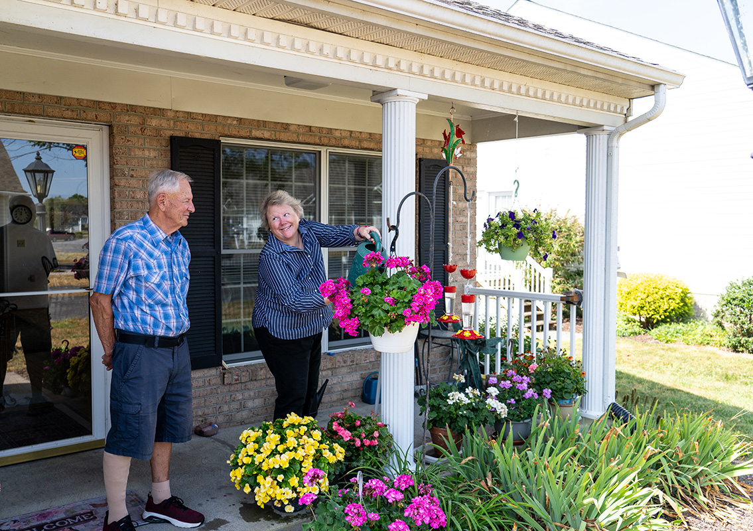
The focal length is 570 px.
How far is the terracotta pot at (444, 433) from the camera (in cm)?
368.9
